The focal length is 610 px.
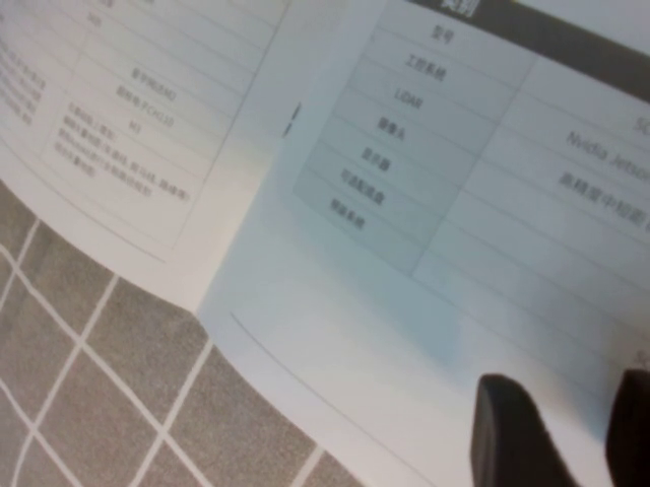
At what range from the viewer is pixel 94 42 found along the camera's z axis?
7.35 inches

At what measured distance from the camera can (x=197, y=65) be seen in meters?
0.18

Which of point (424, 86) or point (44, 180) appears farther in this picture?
point (44, 180)

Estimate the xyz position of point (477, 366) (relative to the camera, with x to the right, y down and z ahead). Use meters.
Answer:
(0.033, 0.024, 0.134)

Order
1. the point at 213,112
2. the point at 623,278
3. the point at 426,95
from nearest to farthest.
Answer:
the point at 623,278
the point at 426,95
the point at 213,112

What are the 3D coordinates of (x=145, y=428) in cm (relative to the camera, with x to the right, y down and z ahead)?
(-5.7, 5.5, 19.8)

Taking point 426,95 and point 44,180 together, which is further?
point 44,180

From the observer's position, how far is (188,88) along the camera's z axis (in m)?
0.18

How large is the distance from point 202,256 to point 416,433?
0.08 metres

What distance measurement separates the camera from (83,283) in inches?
8.49

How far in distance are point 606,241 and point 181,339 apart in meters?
0.12

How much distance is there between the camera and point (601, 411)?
12.0 cm

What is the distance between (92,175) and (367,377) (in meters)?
0.11

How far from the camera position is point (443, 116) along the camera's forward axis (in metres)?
0.14

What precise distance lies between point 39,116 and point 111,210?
41 millimetres

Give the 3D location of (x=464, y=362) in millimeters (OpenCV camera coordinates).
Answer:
(31, 23, 135)

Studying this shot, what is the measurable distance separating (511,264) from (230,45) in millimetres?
99

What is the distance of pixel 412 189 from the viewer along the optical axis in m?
0.14

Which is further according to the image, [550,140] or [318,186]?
[318,186]

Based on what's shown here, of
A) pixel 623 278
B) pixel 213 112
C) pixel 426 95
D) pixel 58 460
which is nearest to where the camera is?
pixel 623 278

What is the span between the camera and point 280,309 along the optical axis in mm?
162

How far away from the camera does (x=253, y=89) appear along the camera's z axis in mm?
169

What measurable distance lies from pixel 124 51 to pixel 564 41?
0.12 metres
